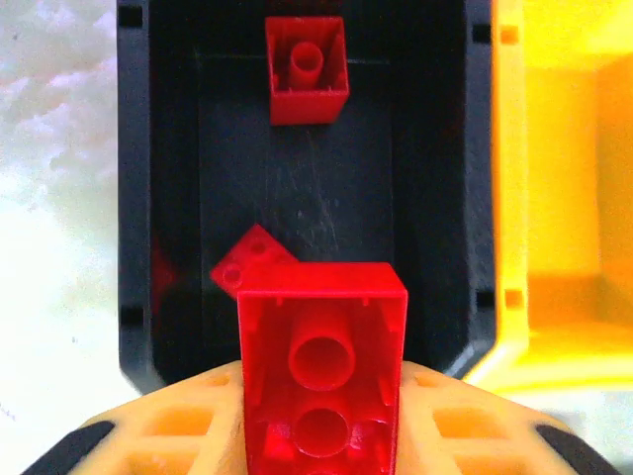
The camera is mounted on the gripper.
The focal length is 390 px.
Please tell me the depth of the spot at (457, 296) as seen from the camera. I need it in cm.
13.7
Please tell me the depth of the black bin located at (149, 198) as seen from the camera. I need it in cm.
11.7
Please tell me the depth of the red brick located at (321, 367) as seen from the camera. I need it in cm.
7.2
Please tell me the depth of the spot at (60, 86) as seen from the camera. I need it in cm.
18.5
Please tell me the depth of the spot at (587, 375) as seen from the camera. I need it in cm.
17.9
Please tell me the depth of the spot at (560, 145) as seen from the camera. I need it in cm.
21.5
